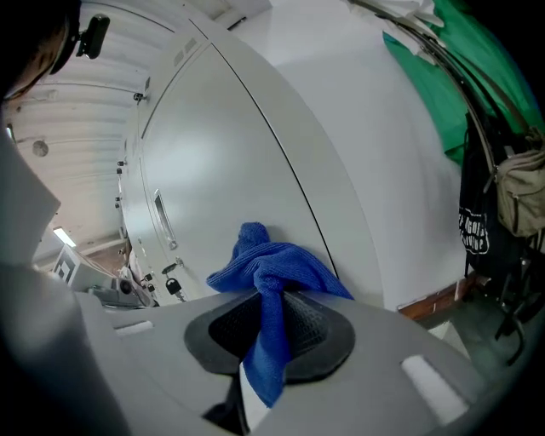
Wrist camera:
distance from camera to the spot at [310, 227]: 8.8 cm
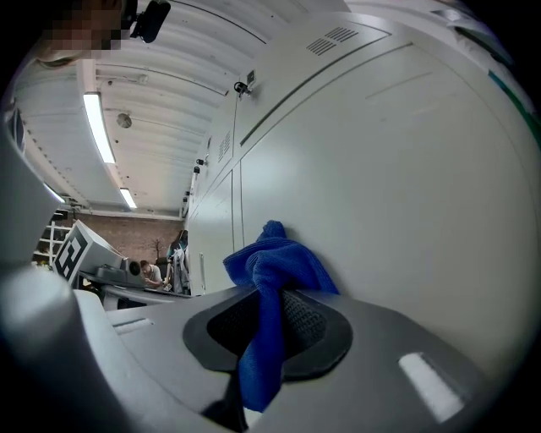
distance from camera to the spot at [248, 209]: 16.5 cm
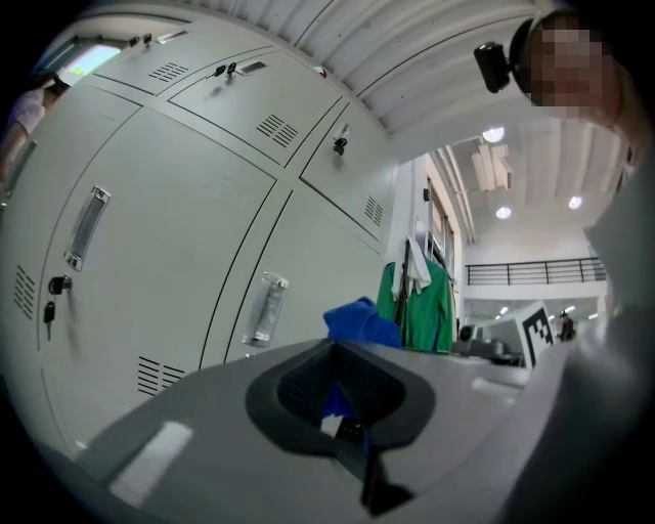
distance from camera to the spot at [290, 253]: 24.2 cm
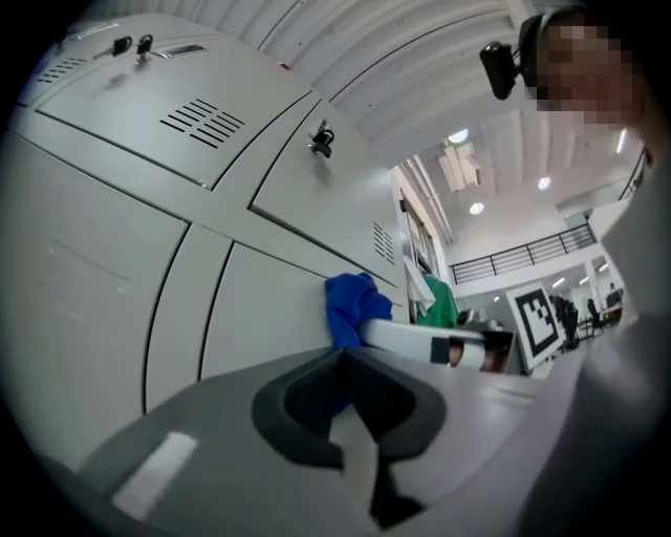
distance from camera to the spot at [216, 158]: 9.4 cm
